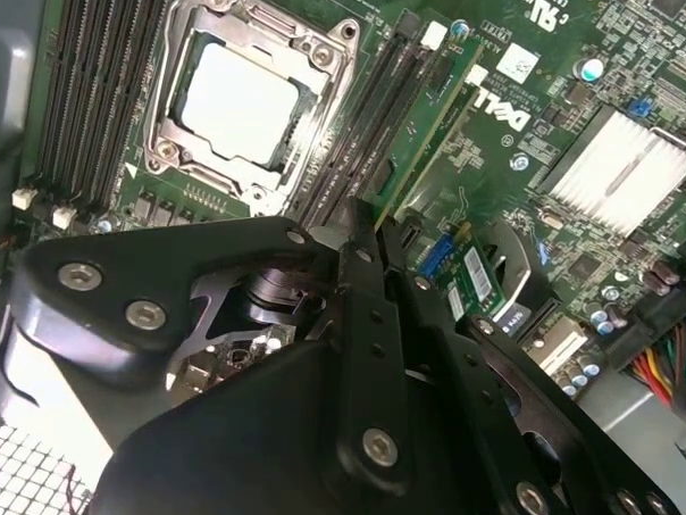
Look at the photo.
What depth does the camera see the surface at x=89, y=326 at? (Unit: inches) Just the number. 2.6
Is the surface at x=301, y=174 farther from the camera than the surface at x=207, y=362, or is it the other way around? surface at x=207, y=362
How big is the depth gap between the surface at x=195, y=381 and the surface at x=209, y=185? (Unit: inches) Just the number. 1.8
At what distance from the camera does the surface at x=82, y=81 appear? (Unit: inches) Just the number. 7.7
